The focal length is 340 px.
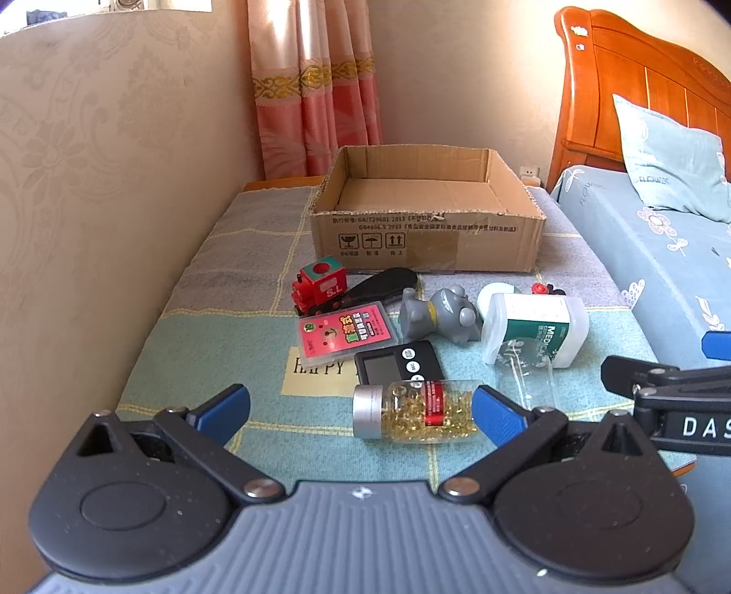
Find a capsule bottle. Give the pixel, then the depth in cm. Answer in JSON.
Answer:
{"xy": [416, 411], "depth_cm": 21.7}

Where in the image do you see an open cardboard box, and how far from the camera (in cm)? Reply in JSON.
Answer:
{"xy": [430, 247], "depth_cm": 35.2}

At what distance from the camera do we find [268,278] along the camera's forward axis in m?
0.385

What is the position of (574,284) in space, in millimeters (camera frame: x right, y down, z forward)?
(258, -27, 357)

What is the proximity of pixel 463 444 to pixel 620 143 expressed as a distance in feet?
4.094

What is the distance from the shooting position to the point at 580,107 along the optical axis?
81.1cm

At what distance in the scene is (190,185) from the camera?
0.426 metres

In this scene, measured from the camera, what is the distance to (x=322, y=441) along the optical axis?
246 mm

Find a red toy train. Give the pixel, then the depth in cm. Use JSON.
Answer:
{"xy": [320, 286], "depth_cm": 31.4}

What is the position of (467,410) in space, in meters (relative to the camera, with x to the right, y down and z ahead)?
(0.071, 0.069, 0.215)

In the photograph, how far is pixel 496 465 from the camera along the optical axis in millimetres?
65

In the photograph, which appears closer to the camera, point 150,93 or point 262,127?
point 150,93

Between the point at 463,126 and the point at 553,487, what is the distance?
4.254 ft

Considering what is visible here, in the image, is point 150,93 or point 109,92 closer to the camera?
point 109,92

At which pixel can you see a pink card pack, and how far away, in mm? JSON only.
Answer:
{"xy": [345, 331], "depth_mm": 312}

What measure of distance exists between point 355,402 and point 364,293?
141mm

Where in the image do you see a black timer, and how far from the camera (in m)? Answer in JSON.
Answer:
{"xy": [398, 363], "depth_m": 0.284}

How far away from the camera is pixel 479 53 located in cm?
88.6

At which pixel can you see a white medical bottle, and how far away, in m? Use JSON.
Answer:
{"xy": [535, 327], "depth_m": 0.242}

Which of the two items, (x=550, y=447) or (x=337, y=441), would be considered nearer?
(x=550, y=447)

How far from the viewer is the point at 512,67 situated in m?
0.901

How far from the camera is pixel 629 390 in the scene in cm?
11.4

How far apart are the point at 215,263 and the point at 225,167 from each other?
0.761ft
